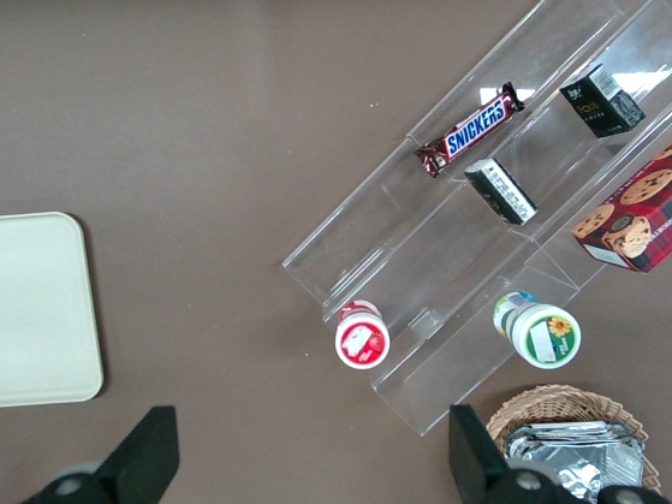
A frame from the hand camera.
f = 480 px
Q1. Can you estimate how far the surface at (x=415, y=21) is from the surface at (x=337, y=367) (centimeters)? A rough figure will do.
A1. Roughly 45 cm in a straight line.

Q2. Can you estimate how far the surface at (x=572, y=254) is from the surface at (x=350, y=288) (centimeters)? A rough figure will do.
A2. Roughly 26 cm in a straight line.

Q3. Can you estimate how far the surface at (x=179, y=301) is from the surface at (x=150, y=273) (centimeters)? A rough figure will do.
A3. Roughly 5 cm in a straight line.

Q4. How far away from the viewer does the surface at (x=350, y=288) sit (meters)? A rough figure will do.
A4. It's 0.62 m away.

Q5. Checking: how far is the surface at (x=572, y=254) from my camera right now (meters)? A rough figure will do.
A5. That's 0.51 m.

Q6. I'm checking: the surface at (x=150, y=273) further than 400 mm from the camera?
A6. Yep

